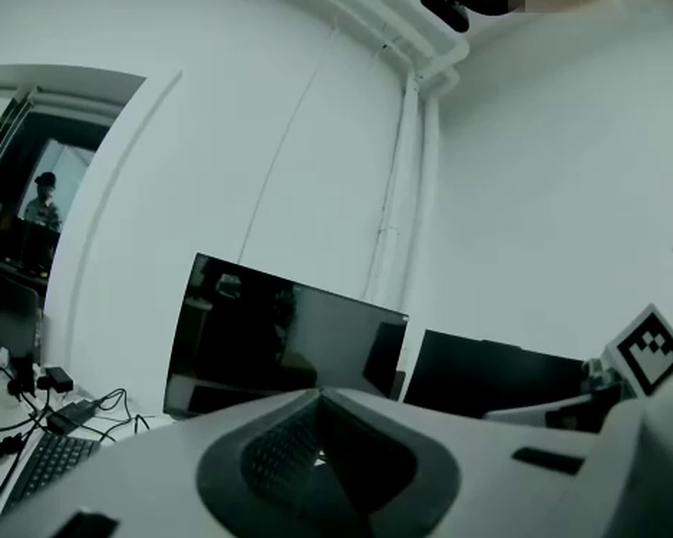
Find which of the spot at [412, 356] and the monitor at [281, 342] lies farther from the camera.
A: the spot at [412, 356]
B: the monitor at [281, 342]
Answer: A
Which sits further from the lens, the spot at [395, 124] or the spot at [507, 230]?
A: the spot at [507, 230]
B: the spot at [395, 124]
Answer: B
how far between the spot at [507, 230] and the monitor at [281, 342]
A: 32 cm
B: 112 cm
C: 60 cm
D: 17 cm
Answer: B
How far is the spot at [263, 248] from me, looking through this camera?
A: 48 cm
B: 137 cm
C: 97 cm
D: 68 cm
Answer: D
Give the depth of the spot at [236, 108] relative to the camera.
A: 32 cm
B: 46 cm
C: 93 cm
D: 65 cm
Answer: D
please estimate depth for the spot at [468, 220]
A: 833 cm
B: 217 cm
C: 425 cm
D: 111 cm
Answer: D
